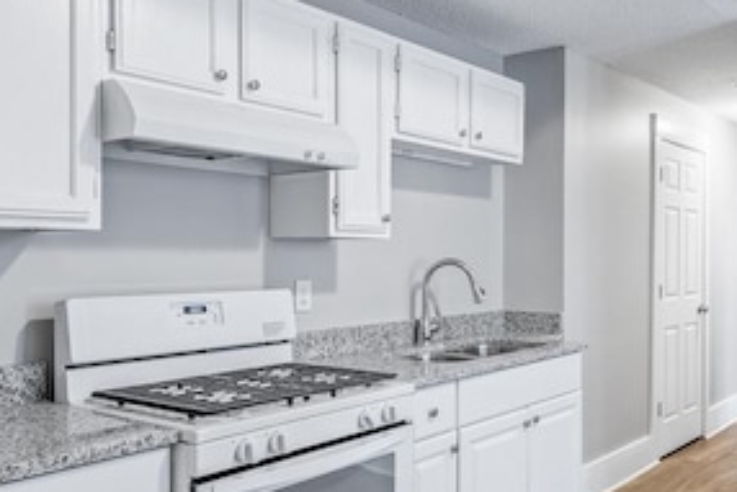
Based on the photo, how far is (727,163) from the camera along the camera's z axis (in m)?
5.75

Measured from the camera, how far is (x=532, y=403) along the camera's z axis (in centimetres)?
314

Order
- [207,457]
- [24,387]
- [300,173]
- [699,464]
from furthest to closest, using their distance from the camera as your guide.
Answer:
[699,464] > [300,173] > [24,387] > [207,457]

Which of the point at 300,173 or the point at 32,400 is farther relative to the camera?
the point at 300,173

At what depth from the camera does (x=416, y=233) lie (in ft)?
11.8

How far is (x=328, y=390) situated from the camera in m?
2.30

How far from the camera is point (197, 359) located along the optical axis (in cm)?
261

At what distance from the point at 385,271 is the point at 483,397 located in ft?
2.65

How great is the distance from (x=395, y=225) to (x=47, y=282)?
151 cm

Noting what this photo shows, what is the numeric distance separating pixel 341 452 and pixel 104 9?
135 centimetres

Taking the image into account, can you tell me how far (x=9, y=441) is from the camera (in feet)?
6.11

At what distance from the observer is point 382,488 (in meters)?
2.42

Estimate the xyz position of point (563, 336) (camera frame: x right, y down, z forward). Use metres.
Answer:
(0.98, 0.45, 3.80)

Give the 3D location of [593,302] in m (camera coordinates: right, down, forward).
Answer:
(1.23, 0.31, 4.10)

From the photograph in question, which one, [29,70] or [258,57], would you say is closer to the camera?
[29,70]

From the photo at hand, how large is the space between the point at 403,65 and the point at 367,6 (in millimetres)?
429

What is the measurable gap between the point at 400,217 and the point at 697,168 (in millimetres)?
2778

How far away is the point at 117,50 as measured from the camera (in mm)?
2250

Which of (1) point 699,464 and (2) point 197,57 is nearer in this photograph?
(2) point 197,57

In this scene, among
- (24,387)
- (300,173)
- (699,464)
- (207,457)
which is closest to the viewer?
(207,457)

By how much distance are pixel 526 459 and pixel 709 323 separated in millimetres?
2952

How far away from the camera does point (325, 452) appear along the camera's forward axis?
7.25 feet

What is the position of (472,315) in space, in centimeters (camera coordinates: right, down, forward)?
(53, 35, 385)
